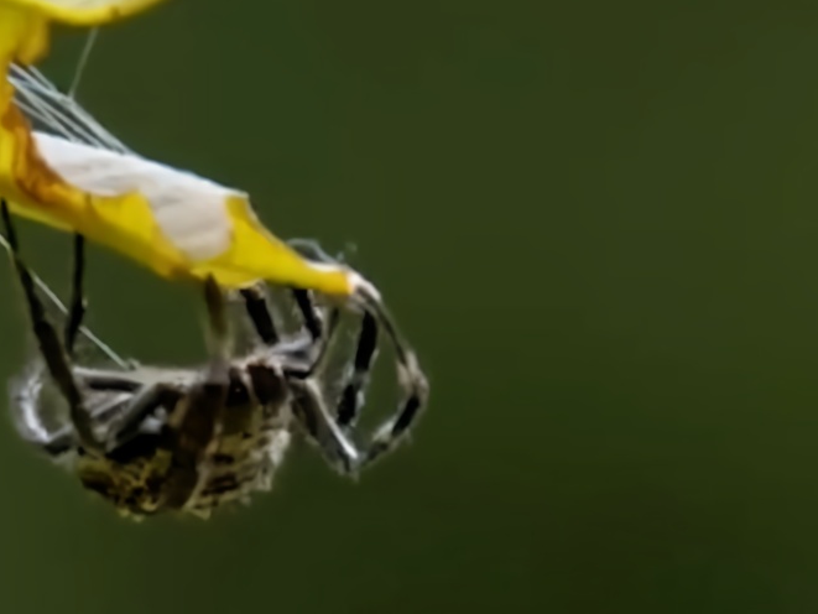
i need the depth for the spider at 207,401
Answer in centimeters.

Close to 10.3 cm.

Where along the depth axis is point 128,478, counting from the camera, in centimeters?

Approximately 10.8 cm.

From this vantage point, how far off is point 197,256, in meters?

It's about 0.071 m away.

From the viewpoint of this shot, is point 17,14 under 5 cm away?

no

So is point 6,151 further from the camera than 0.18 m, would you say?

no

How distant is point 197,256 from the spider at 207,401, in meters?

Looks like 0.032 m.

